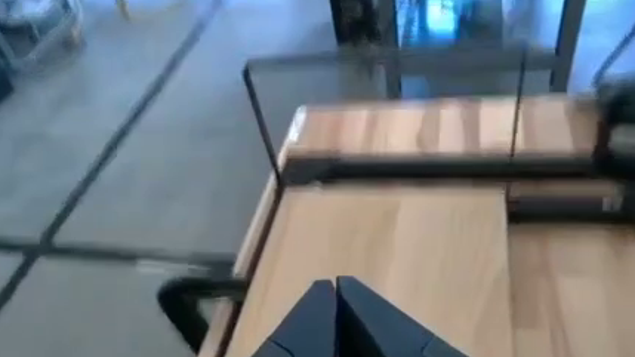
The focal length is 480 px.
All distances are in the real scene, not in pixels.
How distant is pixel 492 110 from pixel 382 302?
486 millimetres

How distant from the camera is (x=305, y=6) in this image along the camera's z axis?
2.81m

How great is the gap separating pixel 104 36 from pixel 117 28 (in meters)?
0.10

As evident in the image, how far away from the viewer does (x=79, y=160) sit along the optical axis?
2081 mm

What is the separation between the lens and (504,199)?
15.63 inches

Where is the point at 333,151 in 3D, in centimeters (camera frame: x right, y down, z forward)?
(1.7, -2.8, 52.4)

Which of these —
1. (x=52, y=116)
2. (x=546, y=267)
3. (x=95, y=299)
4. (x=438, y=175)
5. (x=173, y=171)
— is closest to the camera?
(x=546, y=267)

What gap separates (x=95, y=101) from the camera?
245.5 centimetres

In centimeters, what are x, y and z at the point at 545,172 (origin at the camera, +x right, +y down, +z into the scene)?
(20.1, -0.4, 43.8)

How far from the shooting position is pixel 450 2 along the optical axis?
219.2 cm

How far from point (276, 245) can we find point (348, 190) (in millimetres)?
84

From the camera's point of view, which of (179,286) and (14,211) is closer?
(179,286)

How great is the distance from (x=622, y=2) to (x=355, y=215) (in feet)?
7.52

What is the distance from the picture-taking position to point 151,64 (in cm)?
262.9

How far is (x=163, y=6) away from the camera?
3205mm

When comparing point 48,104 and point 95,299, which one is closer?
point 95,299

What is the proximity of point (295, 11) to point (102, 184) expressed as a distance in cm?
149.9

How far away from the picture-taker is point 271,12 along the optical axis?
2.83 meters

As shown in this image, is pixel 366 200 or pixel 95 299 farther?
pixel 95 299

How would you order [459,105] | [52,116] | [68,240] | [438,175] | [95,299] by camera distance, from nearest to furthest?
1. [438,175]
2. [459,105]
3. [95,299]
4. [68,240]
5. [52,116]

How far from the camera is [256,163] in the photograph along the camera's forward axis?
6.034ft

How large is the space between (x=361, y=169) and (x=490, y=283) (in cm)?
16.7

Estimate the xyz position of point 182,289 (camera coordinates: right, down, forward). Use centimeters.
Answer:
(-11.6, 9.6, 40.1)
